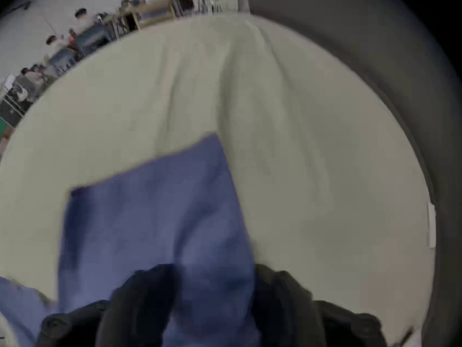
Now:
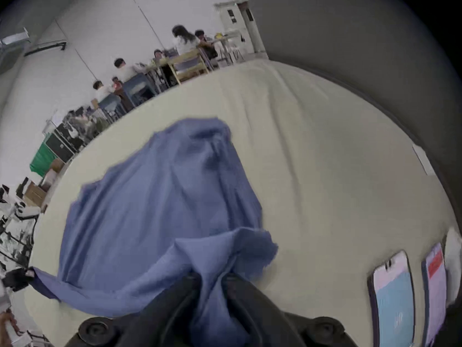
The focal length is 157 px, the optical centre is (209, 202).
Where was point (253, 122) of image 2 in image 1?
[179, 90]
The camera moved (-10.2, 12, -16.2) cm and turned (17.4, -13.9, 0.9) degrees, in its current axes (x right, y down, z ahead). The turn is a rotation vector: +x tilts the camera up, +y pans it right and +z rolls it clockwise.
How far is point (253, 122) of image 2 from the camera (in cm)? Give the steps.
Match in image 1: (179, 90)
Lens distortion: too large to triangulate
Depth by eye ≈ 34.3 cm
